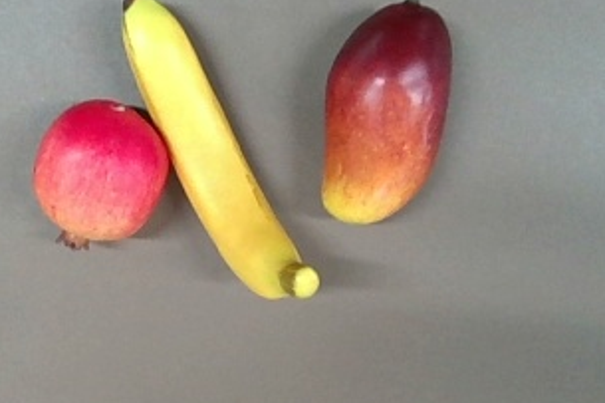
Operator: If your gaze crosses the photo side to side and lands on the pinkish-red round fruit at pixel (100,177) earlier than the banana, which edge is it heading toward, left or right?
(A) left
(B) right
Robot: B
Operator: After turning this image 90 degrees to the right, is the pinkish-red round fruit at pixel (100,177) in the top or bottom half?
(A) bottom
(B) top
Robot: B
